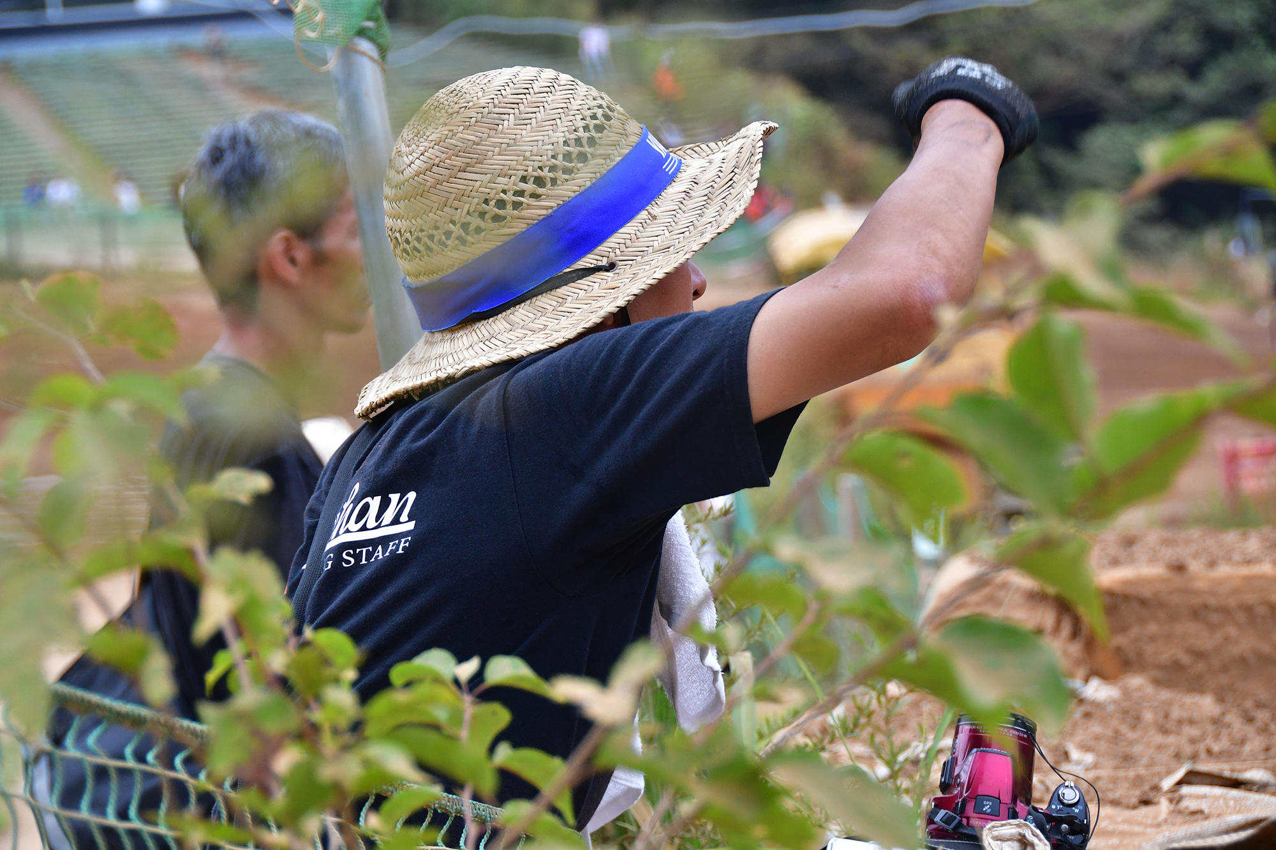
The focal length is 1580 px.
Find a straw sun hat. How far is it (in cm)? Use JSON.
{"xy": [511, 229], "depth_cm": 125.3}
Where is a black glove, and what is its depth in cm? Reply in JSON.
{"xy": [973, 92], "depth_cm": 117.6}
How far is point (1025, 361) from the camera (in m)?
0.688
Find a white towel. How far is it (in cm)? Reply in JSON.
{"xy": [684, 666], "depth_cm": 133.2}
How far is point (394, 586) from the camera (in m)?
1.196
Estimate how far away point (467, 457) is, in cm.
117.1
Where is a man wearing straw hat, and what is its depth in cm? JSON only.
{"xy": [601, 365], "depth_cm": 110.5}
